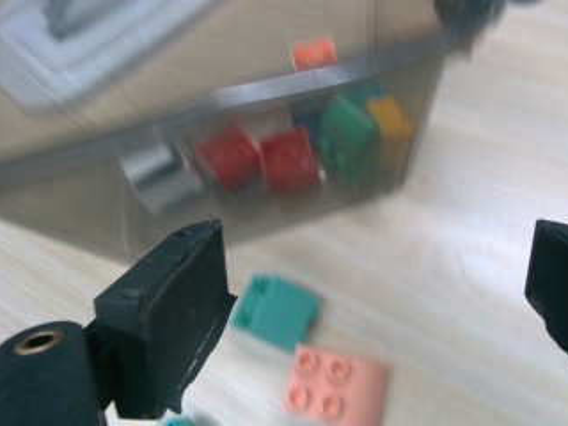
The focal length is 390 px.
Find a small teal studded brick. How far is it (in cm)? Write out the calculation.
Position in the image: (276, 311)
Edges: (261, 340), (290, 283)
Span in the image = √((290 - 261)² + (340 - 283)²) = 64 px
Actual span ≈ 3.1 cm
Depth = focal length · actual span / span in the image = 390 · 3.1 / 64 = 18.9 cm
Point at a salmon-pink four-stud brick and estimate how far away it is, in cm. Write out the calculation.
Position in the image: (334, 391)
Edges: (289, 378), (384, 399)
Span in the image = √((384 - 289)² + (399 - 378)²) = 97 px
Actual span ≈ 4.8 cm
Depth = focal length · actual span / span in the image = 390 · 4.8 / 97 = 19.3 cm
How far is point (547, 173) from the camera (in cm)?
24.7
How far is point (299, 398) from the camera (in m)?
0.181
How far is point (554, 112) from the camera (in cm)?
26.8
